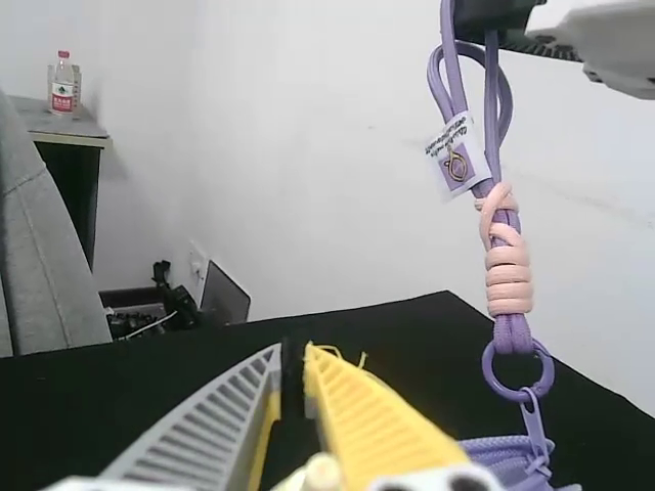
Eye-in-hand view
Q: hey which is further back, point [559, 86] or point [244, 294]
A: Point [244, 294].
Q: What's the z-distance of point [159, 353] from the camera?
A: 18.4 inches.
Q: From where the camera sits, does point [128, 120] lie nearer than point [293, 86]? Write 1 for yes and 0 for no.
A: 0
